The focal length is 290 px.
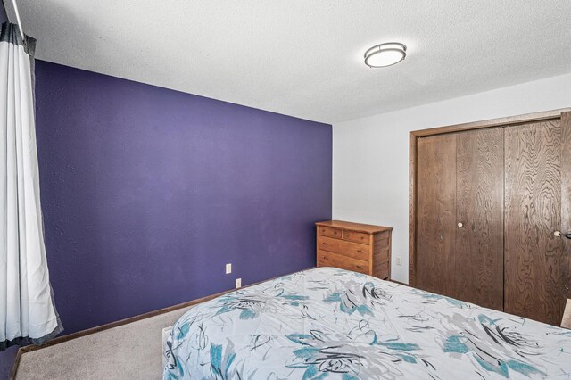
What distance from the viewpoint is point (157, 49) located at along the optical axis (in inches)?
79.7

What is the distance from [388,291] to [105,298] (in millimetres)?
2351

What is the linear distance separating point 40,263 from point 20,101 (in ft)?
2.76

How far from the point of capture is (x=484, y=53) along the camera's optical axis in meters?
2.06

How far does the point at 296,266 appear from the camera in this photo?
398 centimetres

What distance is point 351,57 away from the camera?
2.14 metres

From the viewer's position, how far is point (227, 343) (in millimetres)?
1273

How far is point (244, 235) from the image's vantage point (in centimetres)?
342

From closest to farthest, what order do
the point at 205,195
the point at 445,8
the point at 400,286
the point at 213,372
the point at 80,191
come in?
the point at 213,372
the point at 445,8
the point at 400,286
the point at 80,191
the point at 205,195

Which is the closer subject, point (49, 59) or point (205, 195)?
point (49, 59)

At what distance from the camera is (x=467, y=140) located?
9.94ft

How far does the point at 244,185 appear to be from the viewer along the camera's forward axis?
3410 millimetres

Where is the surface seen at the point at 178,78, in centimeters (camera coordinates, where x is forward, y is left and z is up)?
(256, 95, 99)

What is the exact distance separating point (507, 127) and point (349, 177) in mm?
1900

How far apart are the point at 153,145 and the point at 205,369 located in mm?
2135

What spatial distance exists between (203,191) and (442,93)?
105 inches

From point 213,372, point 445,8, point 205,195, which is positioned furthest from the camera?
point 205,195

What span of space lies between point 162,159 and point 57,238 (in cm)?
106

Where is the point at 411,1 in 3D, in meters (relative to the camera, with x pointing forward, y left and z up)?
(1.50, -0.66, 0.99)

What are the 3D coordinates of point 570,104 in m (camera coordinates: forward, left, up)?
(2.43, -2.42, 0.72)

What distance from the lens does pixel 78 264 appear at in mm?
2375

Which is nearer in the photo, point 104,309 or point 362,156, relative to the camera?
point 104,309
